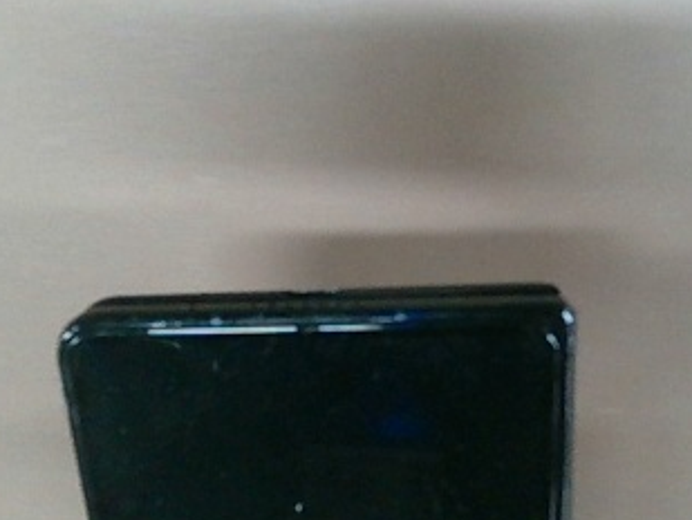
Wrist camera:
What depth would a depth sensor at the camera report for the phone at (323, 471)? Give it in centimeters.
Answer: Approximately 12 centimetres.
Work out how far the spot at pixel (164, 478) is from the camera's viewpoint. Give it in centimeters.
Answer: Approximately 12 centimetres.
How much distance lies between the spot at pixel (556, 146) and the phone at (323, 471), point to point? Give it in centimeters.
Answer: Approximately 10 centimetres.
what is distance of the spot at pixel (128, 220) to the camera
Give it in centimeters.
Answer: Approximately 20 centimetres.
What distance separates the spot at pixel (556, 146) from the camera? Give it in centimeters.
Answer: Approximately 18 centimetres.
